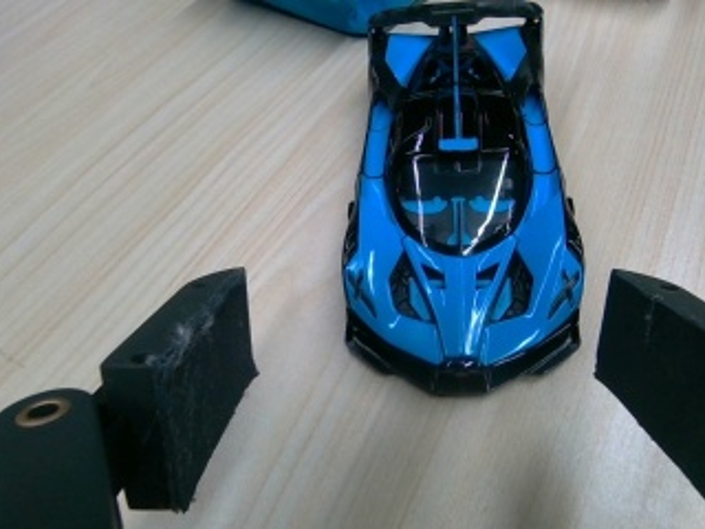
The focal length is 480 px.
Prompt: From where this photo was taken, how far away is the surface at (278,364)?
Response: Approximately 5.8 inches

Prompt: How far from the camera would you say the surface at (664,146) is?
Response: Approximately 6.8 inches

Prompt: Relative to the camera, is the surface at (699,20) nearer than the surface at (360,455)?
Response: No

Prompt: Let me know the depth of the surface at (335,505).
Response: Approximately 4.8 inches

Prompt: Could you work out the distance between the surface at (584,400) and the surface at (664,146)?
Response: Approximately 4.3 inches

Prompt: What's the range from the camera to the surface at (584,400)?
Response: Approximately 5.0 inches

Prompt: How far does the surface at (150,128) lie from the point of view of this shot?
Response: Approximately 9.0 inches

